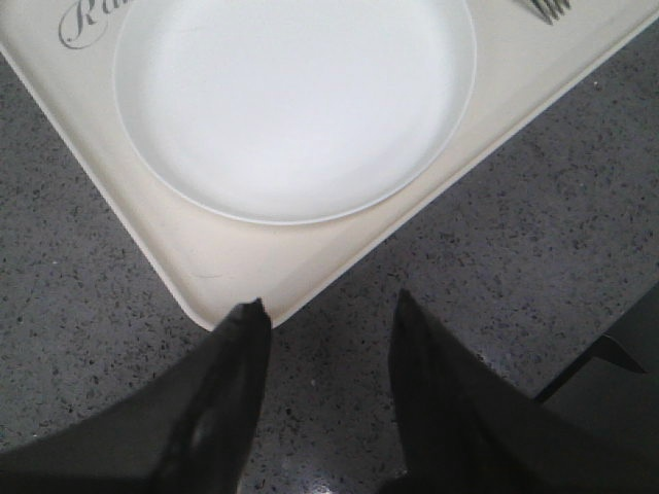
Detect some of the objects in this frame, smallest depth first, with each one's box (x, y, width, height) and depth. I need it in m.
- white plate: [114, 0, 362, 224], 0.270 m
- beige tray: [0, 0, 659, 329], 0.295 m

